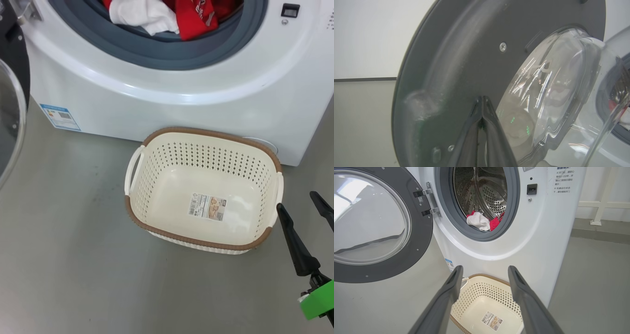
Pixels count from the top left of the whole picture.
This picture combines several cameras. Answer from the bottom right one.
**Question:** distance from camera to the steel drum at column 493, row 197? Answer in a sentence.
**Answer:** It's roughly 28.2 inches from the lens.

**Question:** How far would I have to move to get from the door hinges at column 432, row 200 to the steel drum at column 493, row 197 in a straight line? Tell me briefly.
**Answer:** Around 15.7 inches, point to point.

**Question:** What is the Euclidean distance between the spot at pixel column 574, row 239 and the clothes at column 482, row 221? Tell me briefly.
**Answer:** About 33.5 inches.

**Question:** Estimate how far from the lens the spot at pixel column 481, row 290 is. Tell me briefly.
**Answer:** Around 23.1 inches.

